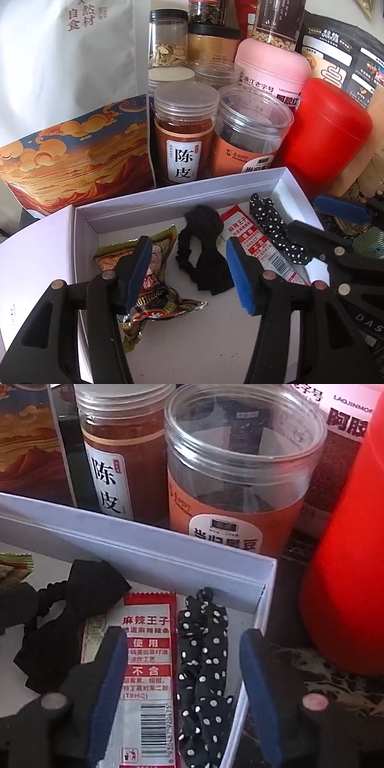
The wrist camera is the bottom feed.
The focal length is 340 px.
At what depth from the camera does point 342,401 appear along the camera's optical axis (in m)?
0.152

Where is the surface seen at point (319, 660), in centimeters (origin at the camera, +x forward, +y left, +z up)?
(20.1, -8.0, -5.4)

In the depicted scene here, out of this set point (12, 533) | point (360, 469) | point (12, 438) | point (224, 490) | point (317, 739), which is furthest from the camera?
point (12, 533)

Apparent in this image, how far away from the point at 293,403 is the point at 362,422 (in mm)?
41

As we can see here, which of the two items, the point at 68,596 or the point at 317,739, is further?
the point at 68,596

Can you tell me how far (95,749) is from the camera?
0.067m

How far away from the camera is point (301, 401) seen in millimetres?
166

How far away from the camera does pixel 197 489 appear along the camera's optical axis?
0.165 meters

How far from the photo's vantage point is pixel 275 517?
0.557 feet

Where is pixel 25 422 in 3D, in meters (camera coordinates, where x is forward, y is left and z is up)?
(0.171, 0.100, 0.091)

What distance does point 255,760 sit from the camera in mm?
168

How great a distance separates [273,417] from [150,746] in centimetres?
18.1

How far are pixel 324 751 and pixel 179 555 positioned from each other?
0.140 meters

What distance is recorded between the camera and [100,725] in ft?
0.249

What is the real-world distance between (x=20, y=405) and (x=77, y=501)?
9.0cm

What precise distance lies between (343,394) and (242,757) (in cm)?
20.3

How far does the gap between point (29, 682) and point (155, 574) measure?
0.331ft

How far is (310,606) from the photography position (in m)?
0.196

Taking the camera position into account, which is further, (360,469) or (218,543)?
(218,543)

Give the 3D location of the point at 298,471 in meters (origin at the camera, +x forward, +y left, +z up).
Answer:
(0.147, -0.050, 0.048)

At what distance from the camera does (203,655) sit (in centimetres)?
17.6

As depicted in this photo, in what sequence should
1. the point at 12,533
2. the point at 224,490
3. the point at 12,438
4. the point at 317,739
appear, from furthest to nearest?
the point at 12,533 → the point at 12,438 → the point at 224,490 → the point at 317,739

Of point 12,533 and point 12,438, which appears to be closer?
point 12,438
